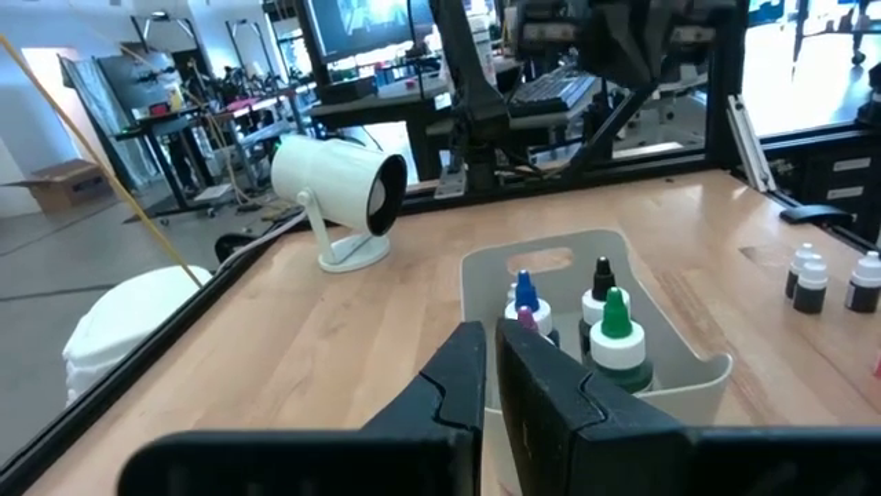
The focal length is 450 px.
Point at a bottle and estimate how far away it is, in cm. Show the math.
Location: (622, 363)
Edge pixels: (591, 349), (644, 335)
Size in pixels = √((644 - 591)² + (349 - 335)²) = 55 px
Physical size ≈ 2.9 cm
Depth = focal length × physical size / size in pixels = 450 × 2.9 / 55 = 23.7 cm
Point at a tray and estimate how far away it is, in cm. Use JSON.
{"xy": [686, 393], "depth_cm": 21.3}
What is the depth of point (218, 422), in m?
0.39
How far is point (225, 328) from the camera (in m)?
0.54
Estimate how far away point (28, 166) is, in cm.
490.6
